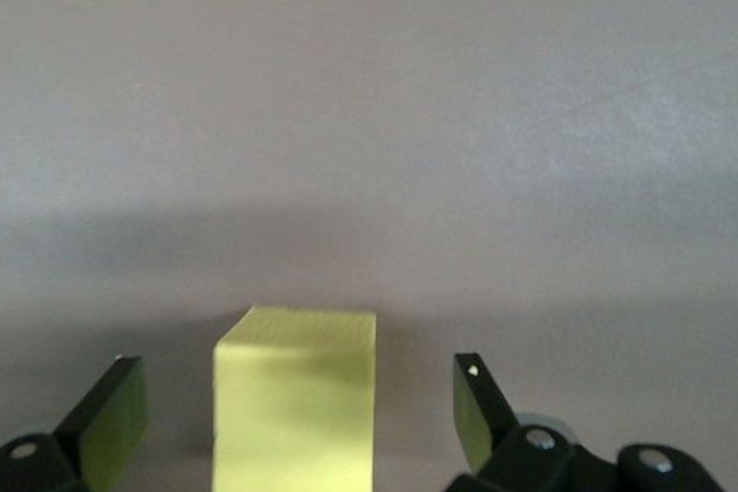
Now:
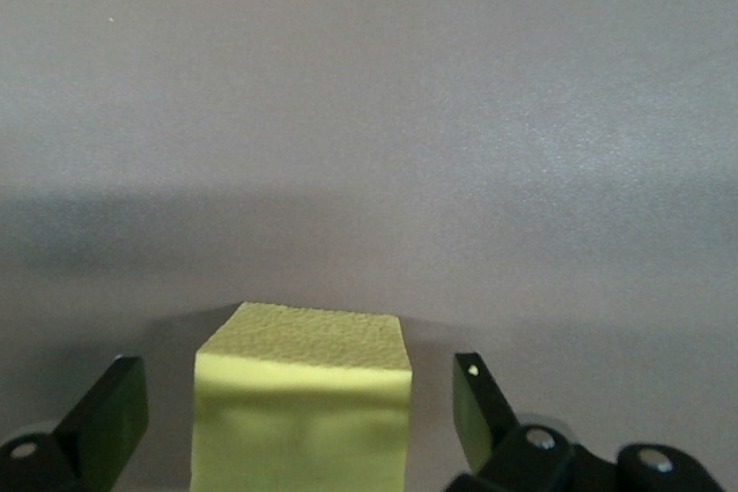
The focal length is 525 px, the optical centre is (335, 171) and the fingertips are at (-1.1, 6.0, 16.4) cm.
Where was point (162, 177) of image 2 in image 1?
[174, 198]
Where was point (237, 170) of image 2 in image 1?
[238, 190]
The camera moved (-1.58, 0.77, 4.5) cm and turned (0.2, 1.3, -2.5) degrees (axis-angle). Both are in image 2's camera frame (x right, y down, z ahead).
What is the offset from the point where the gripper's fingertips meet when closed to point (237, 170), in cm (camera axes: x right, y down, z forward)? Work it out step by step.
Same point in image 1: (238, 190)
Lens distortion: small
Corrected for the turn = (238, 190) rotated by (-0.2, -1.3, 2.5) degrees = (225, 187)
Disparity in y = 187 - 170 = 17 px
Pixels from centre = 187 - 171 = 16 px
Depth = (focal length * move down - pixels from centre * move ahead) / disparity = (525 * 0.77 - 16 * 4.5) / 17 = (404.25 - 72) / 17 = 332.25 / 17 = 19.5 cm
Right of the camera = (x - centre x) * depth / focal length = (237 - 335) * 19.5 / 525 = -3.6 cm
Down from the camera = (y - centre y) * depth / focal length = (170 - 171) * 19.5 / 525 = 0.0 cm
From the fingertips = (right, down, depth) - fingertips = (-3.6, 0.0, 19.5) - (-1.1, 6.0, 16.4) = (-2.5, -6.0, 3.1) cm
If I closed now, would that point be between the fingertips? no
